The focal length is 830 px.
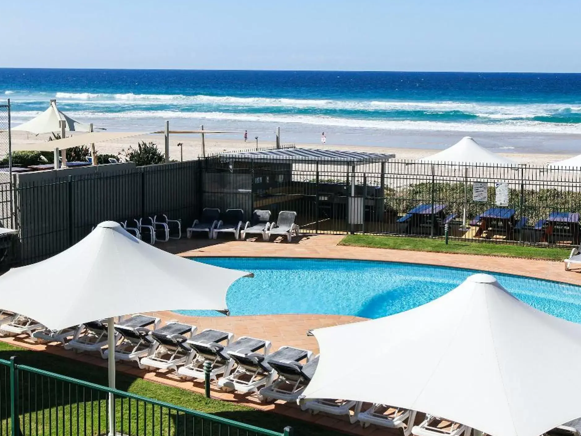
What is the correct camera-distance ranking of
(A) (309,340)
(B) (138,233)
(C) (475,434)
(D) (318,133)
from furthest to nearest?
(D) (318,133)
(B) (138,233)
(A) (309,340)
(C) (475,434)

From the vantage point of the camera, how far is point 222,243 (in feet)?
67.4

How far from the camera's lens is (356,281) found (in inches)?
708

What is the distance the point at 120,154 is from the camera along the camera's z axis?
36233 mm

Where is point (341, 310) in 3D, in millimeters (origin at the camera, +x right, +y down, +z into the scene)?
(971, 1765, 15764)

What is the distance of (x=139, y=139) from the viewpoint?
4945cm

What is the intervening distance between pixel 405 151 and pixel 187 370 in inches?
1418

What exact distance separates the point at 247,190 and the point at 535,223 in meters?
7.73

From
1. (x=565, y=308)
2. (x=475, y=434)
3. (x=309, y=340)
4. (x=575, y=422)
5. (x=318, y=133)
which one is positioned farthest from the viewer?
(x=318, y=133)

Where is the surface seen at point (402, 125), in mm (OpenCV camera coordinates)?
(9052, -7468, 66228)

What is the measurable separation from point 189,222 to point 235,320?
27.2 feet

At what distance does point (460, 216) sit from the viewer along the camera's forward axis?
2429cm

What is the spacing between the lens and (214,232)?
21010 millimetres

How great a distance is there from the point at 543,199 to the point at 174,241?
35.4 feet

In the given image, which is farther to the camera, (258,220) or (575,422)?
(258,220)

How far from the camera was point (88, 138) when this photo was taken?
2191 cm

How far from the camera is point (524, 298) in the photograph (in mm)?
16452

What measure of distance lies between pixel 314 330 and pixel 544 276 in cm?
1073

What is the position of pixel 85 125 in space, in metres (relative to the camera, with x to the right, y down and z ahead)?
(-6.17, -2.79, 25.14)

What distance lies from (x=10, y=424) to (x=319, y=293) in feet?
30.5

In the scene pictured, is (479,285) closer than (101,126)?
Yes

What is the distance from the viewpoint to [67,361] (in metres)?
11.6
